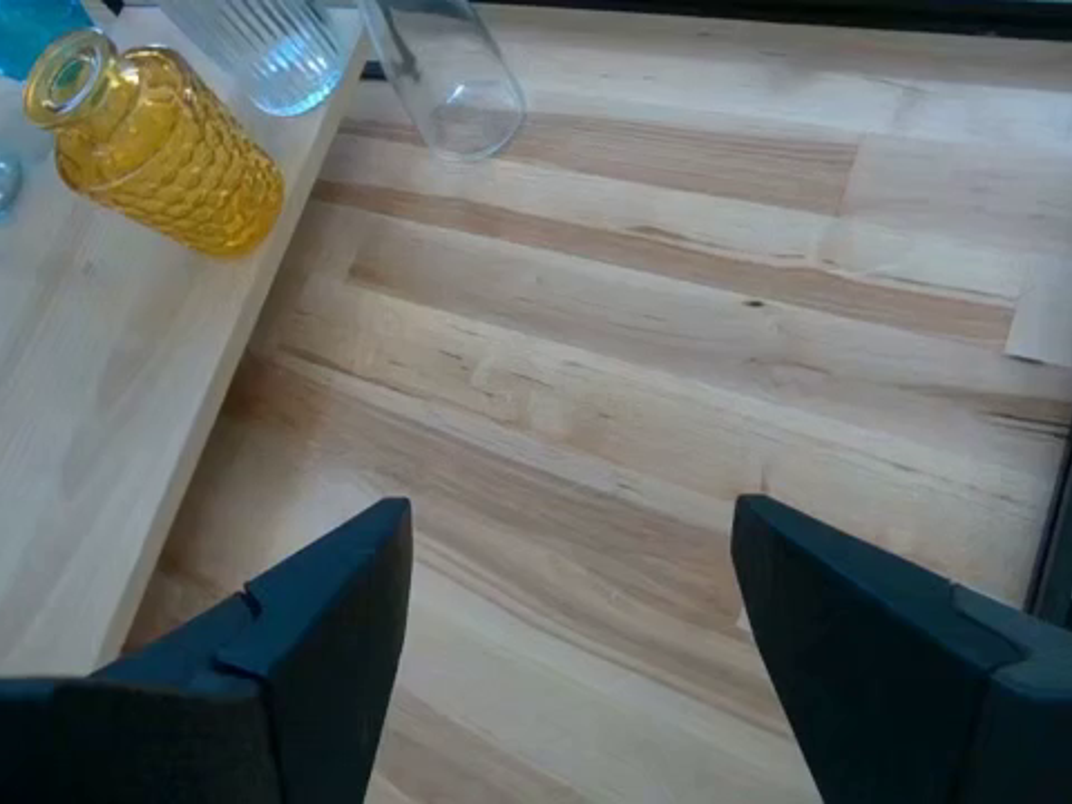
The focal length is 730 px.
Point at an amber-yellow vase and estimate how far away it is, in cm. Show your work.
Location: (159, 157)
Edges: (120, 210), (191, 68)
Span in the image = √((191 - 120)² + (210 - 68)²) = 159 px
Physical span ≈ 6.7 cm
Distance from the camera = focal length × physical span / span in the image = 730 × 6.7 / 159 = 30.8 cm
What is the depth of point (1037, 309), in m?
0.281
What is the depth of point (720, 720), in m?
0.276
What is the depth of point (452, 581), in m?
0.327
